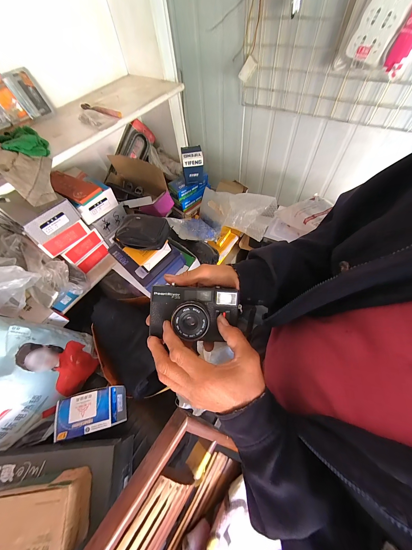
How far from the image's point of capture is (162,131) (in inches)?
34.23

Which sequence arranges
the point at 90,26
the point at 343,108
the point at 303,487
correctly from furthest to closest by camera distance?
the point at 90,26 > the point at 343,108 > the point at 303,487

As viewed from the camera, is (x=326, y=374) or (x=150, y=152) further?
(x=150, y=152)

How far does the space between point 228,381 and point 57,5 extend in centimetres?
123.0

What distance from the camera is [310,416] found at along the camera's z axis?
237mm

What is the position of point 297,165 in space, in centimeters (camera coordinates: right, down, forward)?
(36.0, -43.0, 79.5)

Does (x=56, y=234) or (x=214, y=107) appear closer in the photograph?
(x=56, y=234)

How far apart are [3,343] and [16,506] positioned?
0.960ft

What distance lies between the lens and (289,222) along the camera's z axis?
736mm

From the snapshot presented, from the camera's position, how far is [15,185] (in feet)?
1.508

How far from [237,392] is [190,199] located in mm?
809

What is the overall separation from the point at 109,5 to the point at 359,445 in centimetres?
111.3

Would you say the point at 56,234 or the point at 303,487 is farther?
the point at 56,234

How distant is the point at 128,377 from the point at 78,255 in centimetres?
45.6

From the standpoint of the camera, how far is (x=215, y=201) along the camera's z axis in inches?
31.33

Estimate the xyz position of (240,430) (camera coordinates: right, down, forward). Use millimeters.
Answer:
(39, 177, 230)

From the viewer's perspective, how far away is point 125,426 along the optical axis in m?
0.534

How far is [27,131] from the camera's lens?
539 millimetres

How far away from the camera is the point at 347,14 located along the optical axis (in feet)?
1.350

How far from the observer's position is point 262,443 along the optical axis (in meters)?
0.222

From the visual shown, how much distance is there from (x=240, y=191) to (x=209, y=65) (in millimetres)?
412

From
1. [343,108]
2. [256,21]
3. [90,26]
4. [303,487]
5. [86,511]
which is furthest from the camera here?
[90,26]

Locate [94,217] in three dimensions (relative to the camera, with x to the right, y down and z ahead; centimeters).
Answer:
(-38.7, -20.0, 71.0)
